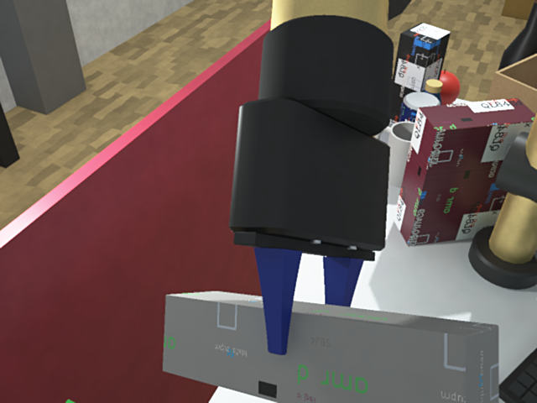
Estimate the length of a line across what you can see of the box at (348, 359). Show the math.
Real size: about 18.2 cm
Opposite edges: (164, 337), (498, 377)
Size in pixels = sqrt((498 - 164)^2 + (377 - 337)^2) = 336 px
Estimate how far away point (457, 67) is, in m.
3.302
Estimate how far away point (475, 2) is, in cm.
412.7
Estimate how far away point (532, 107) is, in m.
0.831
